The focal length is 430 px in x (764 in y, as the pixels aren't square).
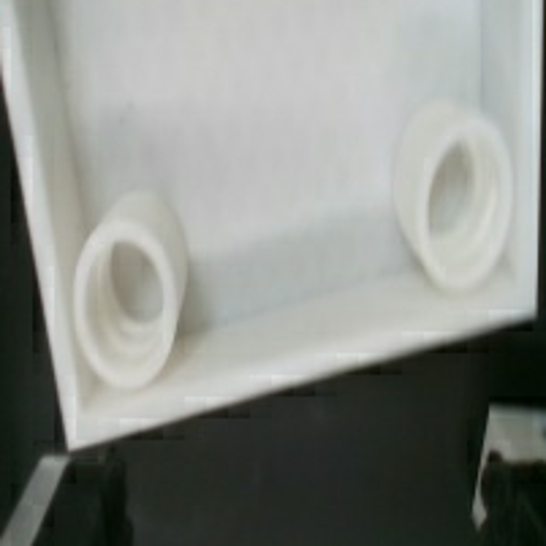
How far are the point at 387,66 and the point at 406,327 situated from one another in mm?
54

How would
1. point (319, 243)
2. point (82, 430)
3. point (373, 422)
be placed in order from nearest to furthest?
point (82, 430), point (319, 243), point (373, 422)

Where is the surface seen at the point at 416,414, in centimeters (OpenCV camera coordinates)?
(6.3, 3.5, 19.0)

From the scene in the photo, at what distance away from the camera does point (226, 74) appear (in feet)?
0.503

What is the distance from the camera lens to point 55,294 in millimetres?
136

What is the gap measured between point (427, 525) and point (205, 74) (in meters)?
0.151

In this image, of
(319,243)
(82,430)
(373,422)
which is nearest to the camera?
(82,430)

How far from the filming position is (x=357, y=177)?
0.535ft

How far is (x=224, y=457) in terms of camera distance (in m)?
0.185

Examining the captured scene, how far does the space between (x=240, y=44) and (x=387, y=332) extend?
7.6 cm

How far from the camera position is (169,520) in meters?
0.189

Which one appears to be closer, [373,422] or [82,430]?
[82,430]

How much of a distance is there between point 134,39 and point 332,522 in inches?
5.55

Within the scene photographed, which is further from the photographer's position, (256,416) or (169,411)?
(256,416)

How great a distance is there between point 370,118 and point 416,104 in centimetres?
1.7

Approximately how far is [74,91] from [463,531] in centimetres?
19.6

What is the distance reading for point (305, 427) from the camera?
0.611 ft

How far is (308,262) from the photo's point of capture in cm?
16.8

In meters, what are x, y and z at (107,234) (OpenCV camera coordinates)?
(-0.052, -0.007, 0.134)

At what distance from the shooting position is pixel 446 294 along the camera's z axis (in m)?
0.150

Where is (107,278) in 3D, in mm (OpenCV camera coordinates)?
(-59, 1, 153)

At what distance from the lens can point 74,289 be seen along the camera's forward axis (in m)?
0.137
